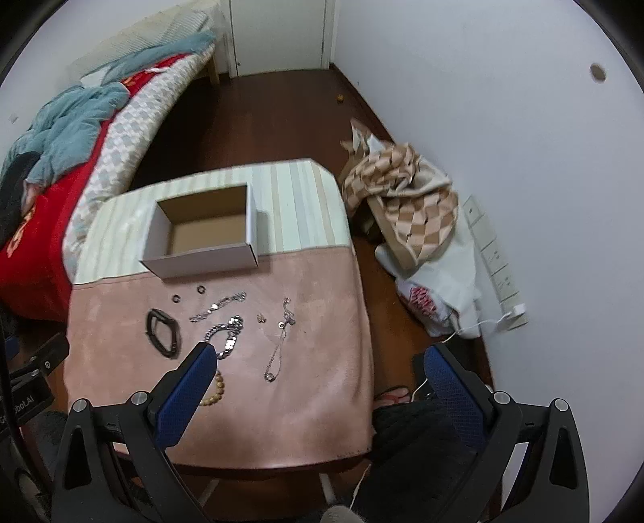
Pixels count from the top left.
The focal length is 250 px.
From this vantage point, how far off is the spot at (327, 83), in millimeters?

1549 mm

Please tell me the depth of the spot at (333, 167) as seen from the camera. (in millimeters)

1089 mm

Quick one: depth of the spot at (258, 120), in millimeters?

1249 mm

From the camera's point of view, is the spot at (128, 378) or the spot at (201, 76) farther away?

the spot at (201, 76)

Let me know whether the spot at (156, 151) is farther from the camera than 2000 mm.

no

